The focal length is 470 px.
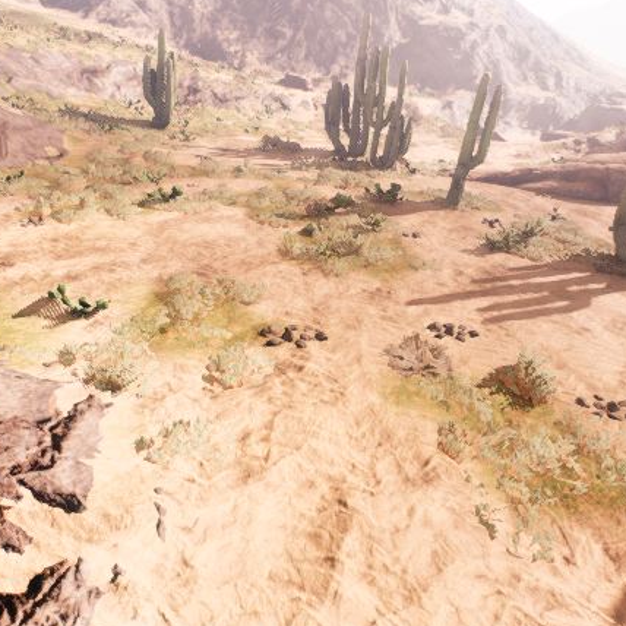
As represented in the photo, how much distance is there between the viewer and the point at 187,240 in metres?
9.33

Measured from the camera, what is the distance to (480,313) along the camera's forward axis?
7.47 meters

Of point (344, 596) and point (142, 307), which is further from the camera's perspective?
point (142, 307)

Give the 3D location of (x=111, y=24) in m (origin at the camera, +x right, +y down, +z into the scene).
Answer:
(-18.93, -27.13, 43.97)

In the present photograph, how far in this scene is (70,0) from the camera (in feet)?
151

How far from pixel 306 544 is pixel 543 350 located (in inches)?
184

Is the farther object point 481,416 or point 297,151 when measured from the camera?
point 297,151

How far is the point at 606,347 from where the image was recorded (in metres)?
6.81

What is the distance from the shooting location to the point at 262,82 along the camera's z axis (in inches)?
1354

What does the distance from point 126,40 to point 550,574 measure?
154ft

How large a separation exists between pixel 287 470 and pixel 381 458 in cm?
88

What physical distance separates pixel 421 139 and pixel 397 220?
64.3ft

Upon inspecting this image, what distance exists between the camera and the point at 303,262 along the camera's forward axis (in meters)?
8.77

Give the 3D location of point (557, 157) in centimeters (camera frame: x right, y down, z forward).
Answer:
(1257, -799, 2433)

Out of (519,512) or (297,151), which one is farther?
(297,151)

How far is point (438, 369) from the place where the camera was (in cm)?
551

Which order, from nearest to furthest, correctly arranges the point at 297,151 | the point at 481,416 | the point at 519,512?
the point at 519,512 → the point at 481,416 → the point at 297,151

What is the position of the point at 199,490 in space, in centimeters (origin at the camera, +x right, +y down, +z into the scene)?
(-88, 138, 361)

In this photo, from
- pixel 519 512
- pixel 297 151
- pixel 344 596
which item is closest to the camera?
pixel 344 596

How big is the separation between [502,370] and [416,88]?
45431mm

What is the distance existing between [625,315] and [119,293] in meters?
8.21

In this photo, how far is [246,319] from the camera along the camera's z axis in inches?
256

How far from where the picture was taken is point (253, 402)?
483 centimetres
